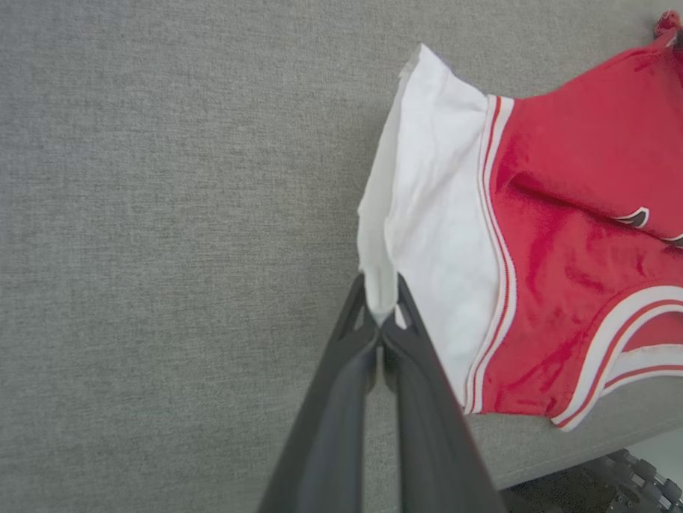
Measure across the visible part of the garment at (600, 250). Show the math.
True span ≈ 21.0 cm
Edge pixels: (588, 72), (611, 390)
Span in the image = √((611 − 588)² + (390 − 72)²) = 319 px
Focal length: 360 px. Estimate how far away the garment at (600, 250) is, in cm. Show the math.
Distance = focal length × true span / span in the image = 360 × 21.0 / 319 = 23.7 cm
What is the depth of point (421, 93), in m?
0.153
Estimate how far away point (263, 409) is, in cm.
16.0
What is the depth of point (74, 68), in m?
0.151
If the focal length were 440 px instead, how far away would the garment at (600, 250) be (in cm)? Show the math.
Distance = focal length × true span / span in the image = 440 × 21.0 / 319 = 29.0 cm
